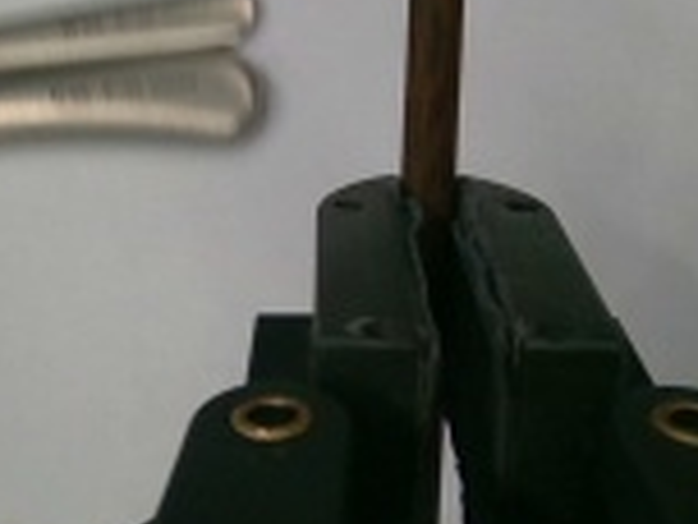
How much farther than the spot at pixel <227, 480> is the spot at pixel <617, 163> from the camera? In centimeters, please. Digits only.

10.4

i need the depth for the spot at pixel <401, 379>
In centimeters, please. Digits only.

7.2

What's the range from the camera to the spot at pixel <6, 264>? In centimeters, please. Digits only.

18.2

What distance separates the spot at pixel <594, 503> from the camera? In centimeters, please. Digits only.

7.3

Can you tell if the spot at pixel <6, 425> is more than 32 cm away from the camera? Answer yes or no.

No

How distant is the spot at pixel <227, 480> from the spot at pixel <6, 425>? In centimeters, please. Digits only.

12.2

